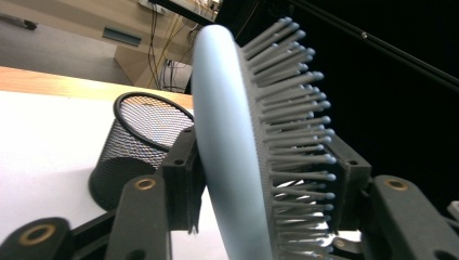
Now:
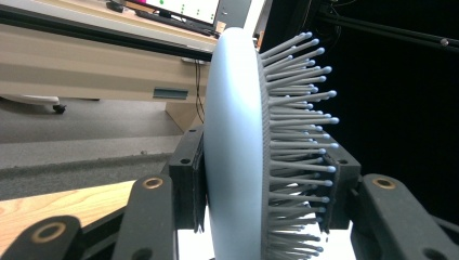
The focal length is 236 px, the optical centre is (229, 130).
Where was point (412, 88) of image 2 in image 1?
[337, 70]
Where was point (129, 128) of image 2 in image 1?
[70, 67]
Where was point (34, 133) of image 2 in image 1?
out of view
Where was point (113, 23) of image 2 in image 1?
out of view
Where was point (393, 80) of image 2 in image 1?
[325, 62]
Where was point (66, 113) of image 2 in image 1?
out of view
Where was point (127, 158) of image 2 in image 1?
hidden
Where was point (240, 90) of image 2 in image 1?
moved
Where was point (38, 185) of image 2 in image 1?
out of view
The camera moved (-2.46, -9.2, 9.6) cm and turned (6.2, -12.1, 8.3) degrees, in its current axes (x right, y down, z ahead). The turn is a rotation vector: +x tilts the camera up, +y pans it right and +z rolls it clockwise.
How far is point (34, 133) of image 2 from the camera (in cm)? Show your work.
Match in image 1: out of view, so can't triangulate
Estimated depth ≈ 128.7 cm
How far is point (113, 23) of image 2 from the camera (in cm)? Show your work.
Match in image 1: out of view, so can't triangulate
Estimated depth ≈ 100.6 cm
